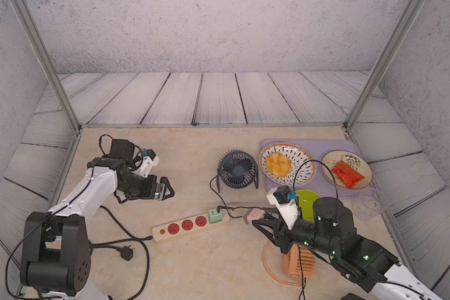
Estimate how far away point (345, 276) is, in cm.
54.8
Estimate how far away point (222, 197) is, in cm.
100.7
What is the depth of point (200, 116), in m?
1.238
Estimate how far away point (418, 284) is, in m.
0.491
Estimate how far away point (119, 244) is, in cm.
90.5
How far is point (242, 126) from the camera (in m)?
1.250
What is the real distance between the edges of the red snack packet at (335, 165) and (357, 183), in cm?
9.5
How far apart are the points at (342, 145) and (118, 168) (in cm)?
90.5
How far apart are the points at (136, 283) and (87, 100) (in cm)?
72.5
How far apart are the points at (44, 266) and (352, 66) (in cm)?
111.9
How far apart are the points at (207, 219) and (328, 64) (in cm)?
70.7
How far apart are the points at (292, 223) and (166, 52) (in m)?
0.704
